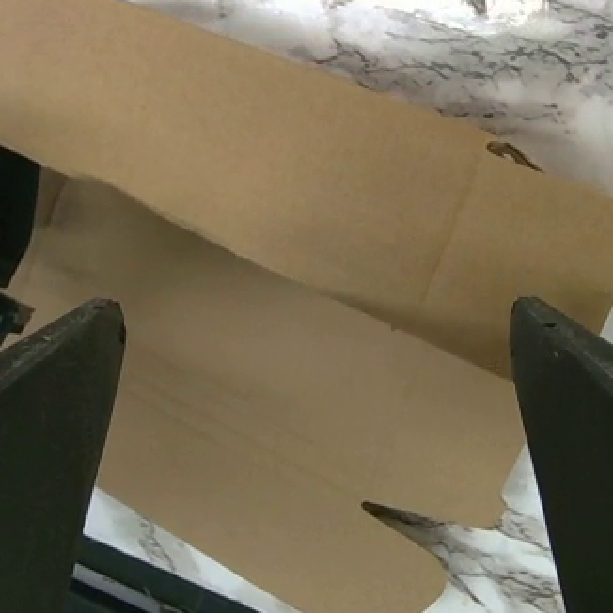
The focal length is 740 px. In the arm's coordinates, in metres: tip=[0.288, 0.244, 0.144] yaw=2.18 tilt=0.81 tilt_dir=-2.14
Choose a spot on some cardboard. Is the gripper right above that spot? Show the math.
Cardboard: pixel (314, 245)
Where the gripper would land: (365, 284)
Offset right in the image ≈ -0.013 m
Offset up in the image ≈ 0.009 m
Image right, in the arm's axes = (cos(yaw), sin(yaw)) = (cos(2.18), sin(2.18)) = (-0.572, 0.820)
Image up, in the arm's axes = (-sin(yaw), cos(yaw)) = (-0.820, -0.572)
Move = offset right × image right + offset up × image up = -0.013 × (-0.572, 0.820) + 0.009 × (-0.820, -0.572) = (0.000, -0.016) m
New position = tip + move = (0.288, 0.244) + (0.000, -0.016) = (0.288, 0.228) m
Distance to move = √(0.000² + (-0.016)²) = 0.016 m
Lined up (within 0.02 m)? 0.016 < 0.02, so yes
